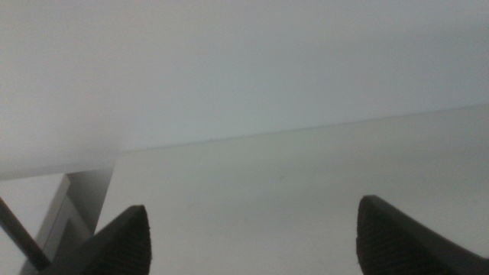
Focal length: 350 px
what correction lines the end effector up with the black rod? horizontal and vertical
(in centimeters)
Answer: 29.3 centimeters to the left and 18.8 centimeters down
What is the depth gap between the gripper fingertips and the black rod, along the approach direction only, in centimeters?
Answer: 26.2 centimeters
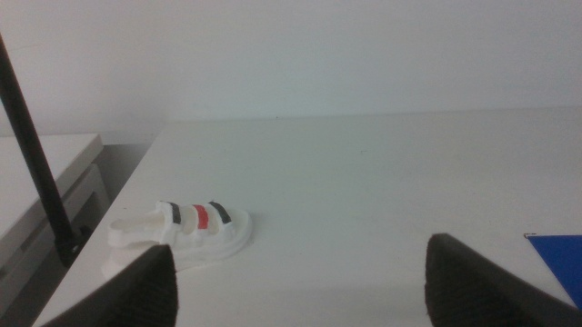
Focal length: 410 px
What is the depth gap between the gripper fingertips and the black rod, along the approach direction only, in centimeters?
Answer: 30.0 centimeters
